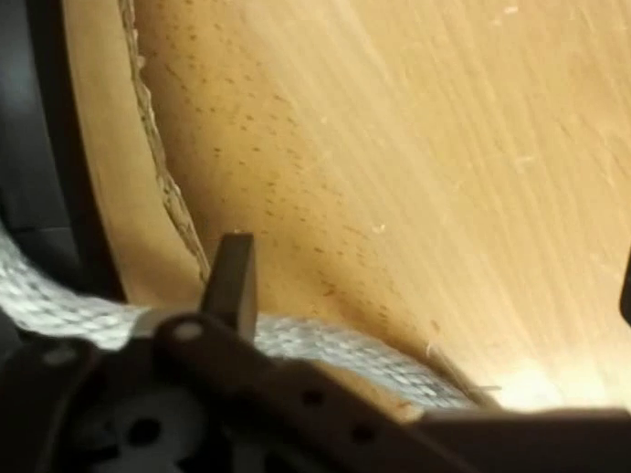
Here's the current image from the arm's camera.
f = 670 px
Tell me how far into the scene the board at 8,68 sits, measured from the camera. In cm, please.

22.5 centimeters.

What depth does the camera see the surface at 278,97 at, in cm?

28.0 centimeters.

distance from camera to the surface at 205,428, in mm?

117 millimeters.

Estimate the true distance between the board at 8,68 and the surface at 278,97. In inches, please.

4.0 inches.

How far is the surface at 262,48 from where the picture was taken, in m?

0.274 meters.

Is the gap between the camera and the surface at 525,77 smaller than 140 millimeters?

No.

